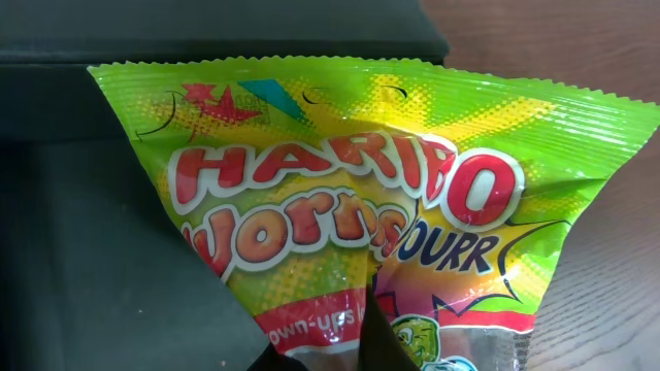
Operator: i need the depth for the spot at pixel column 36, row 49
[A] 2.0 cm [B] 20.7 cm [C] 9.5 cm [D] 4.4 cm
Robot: C
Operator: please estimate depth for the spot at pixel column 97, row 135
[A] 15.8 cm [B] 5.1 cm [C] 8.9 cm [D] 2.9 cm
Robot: A
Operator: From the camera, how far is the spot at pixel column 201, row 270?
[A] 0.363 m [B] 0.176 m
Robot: B
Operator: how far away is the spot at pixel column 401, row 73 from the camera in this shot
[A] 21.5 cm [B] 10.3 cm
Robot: B
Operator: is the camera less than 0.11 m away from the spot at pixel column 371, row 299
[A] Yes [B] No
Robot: A
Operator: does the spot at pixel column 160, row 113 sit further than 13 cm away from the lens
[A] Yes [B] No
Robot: B
